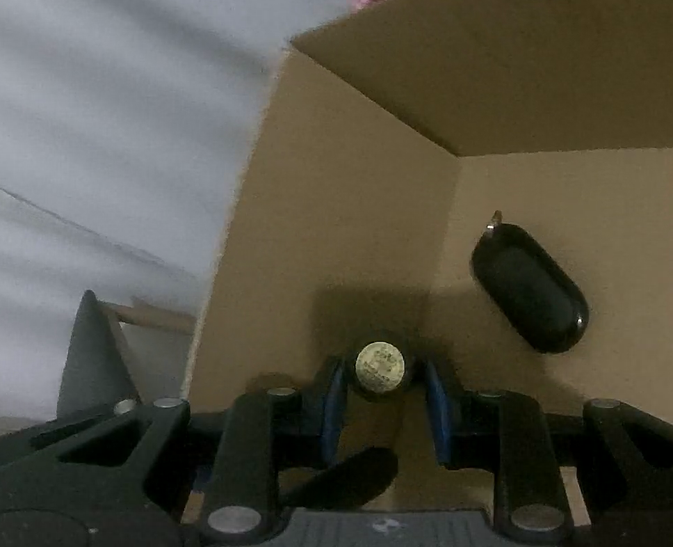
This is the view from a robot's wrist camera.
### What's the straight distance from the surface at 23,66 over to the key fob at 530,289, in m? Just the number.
0.967

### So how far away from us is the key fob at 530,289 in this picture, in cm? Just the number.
18.3

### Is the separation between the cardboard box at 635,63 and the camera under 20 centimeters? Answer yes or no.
yes

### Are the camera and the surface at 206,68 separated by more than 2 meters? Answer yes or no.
no

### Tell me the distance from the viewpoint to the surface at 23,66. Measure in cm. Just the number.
77.9

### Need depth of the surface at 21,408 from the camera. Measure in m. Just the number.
0.897

